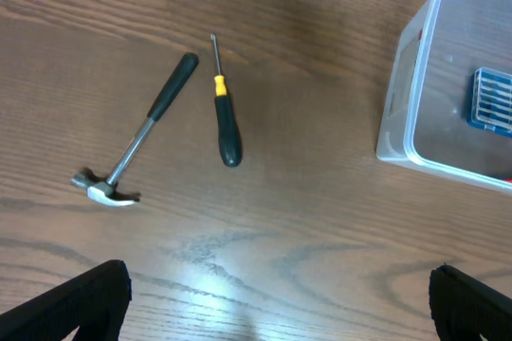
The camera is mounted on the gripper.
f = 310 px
The lateral shift required before the jaws line up with the black handle at (185, 69) is 10.4 cm left.
In the gripper's frame, the black handle at (185, 69) sits relative to its pointing line, up or down, at 2.4 cm up.
Along the tool axis, the shiny metal shaft at (142, 133) sits beyond the tool tip by 24.2 cm.
The gripper's remaining advance to be level with the hammer at (100, 186) is 20.5 cm.
The screwdriver at (228, 136) lies roughly 24.8 cm from the fingertips.
